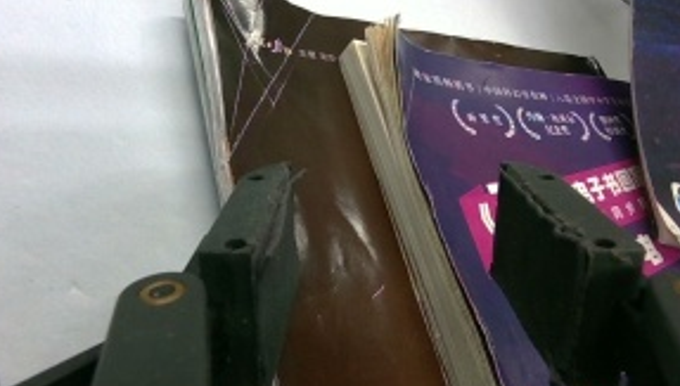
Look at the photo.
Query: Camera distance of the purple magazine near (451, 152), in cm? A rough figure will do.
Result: Depth: 15 cm.
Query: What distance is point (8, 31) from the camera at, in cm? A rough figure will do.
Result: Its depth is about 13 cm.
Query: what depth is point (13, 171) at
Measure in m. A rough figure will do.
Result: About 0.11 m.
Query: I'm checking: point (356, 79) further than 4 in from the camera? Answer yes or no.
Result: yes
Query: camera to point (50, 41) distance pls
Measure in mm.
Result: 131 mm, roughly.
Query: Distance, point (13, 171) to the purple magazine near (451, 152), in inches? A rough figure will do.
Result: Estimated: 4 in.
